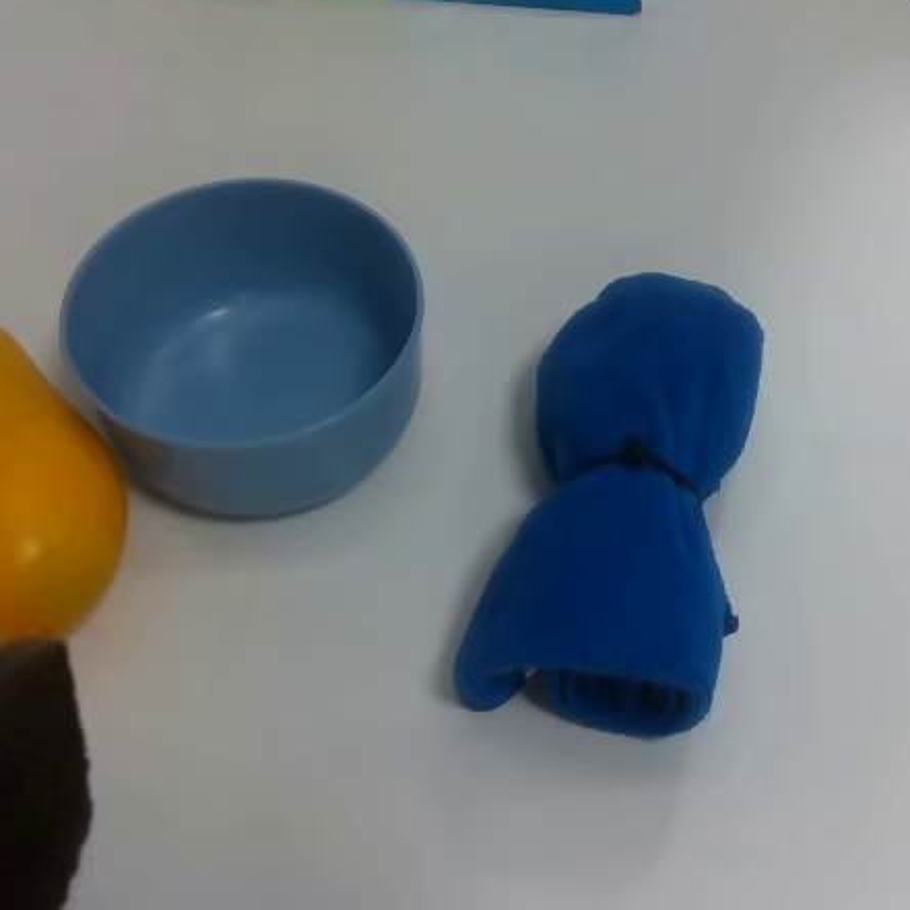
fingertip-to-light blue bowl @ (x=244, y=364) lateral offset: left 11 cm
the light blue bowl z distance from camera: 46 cm
